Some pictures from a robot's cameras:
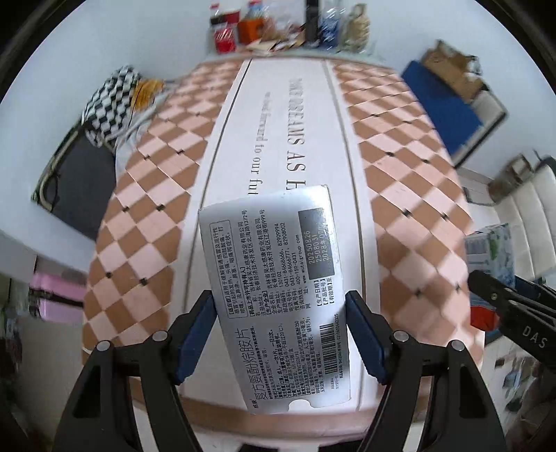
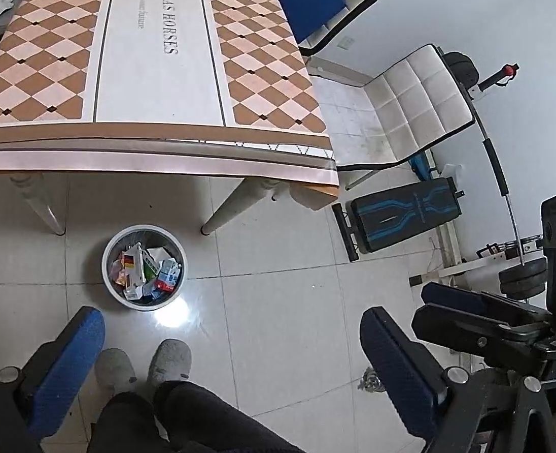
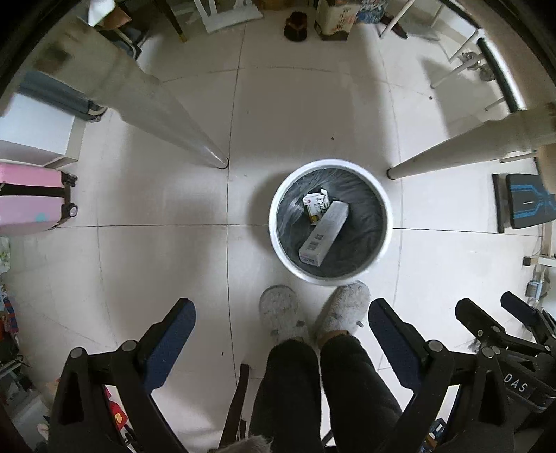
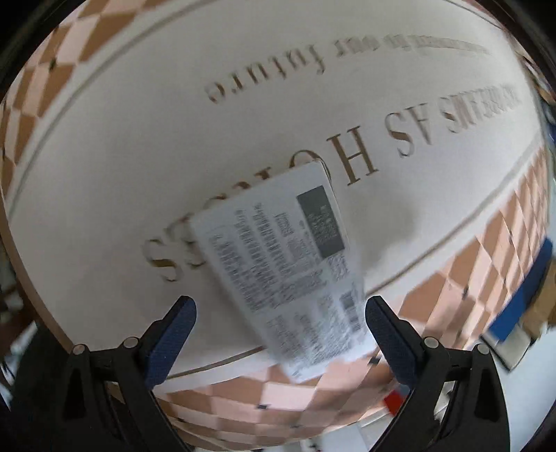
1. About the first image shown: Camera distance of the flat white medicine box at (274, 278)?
12.8 cm
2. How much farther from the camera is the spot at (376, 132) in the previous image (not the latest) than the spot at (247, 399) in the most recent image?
49.0 cm
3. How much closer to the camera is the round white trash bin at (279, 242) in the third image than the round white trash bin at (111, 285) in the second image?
37.8 cm
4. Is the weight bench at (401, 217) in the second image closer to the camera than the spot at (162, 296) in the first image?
no
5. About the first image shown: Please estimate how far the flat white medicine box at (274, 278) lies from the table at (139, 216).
35.5 cm
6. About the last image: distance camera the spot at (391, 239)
13.4 cm
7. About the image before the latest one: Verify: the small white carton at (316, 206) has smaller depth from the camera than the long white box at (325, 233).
no
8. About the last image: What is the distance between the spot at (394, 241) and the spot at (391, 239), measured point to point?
0.4 cm
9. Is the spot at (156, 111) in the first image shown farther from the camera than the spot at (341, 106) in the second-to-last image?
yes
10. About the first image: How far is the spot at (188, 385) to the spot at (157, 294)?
15.0 cm
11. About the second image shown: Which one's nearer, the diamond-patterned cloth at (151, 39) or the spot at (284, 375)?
the diamond-patterned cloth at (151, 39)
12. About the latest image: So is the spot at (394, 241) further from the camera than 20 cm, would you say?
no
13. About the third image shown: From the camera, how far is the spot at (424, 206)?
65.3 cm
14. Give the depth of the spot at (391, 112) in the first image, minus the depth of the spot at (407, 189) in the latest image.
35.0 cm
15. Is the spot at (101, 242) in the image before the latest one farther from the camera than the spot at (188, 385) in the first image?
yes
